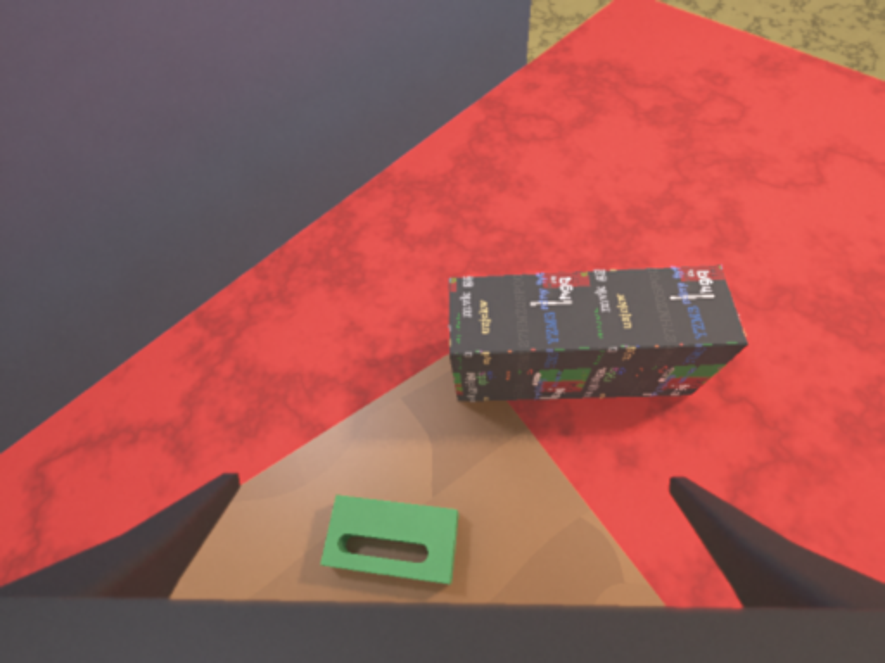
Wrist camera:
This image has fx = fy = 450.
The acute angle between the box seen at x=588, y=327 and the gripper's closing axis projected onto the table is 0 degrees.
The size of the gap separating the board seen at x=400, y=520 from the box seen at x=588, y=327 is 69 millimeters.
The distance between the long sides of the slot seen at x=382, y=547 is 10 millimeters.
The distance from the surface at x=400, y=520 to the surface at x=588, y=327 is 148 millimeters.
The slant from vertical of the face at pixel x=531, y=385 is 0 degrees.
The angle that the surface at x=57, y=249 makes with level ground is 90 degrees.
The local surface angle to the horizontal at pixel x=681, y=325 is 0 degrees.
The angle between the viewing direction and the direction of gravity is 29 degrees.
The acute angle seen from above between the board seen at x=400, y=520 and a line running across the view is 7 degrees.
